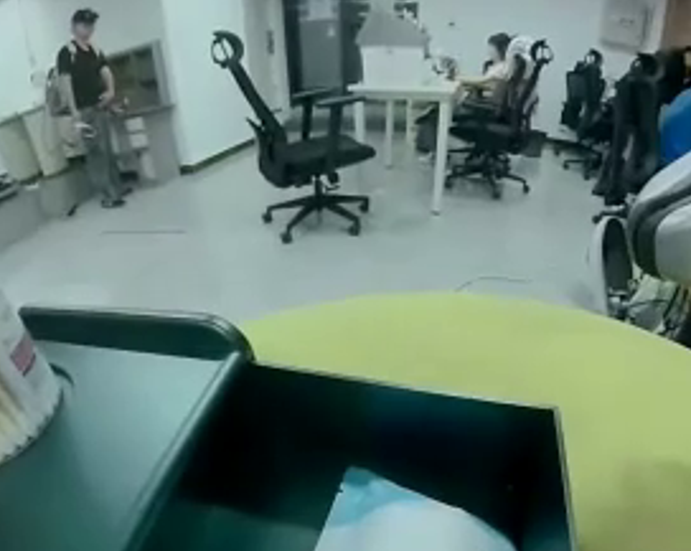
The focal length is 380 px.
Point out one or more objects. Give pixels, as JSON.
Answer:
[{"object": "white packet", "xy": [400, 526]}]

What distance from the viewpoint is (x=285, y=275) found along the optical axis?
207.1 cm

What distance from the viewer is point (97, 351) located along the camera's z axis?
158 millimetres

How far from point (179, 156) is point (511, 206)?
3.33 m

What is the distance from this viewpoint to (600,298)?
1548 millimetres

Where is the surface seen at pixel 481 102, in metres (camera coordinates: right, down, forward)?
(1.207, -1.651, 3.508)

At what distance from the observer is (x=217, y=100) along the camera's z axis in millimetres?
4351

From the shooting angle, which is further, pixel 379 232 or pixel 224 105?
pixel 224 105

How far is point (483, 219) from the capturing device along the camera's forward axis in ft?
8.91

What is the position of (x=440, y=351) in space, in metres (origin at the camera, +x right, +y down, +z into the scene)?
(0.066, 0.052, 0.261)

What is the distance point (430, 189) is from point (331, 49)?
3812 mm

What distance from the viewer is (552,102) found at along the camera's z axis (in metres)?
5.45

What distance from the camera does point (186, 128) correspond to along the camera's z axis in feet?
13.10

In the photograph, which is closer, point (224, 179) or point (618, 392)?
point (618, 392)

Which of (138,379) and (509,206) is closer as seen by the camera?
(138,379)

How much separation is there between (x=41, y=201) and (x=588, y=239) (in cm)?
479.8

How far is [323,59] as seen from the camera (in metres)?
5.91

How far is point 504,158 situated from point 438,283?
7.898 ft
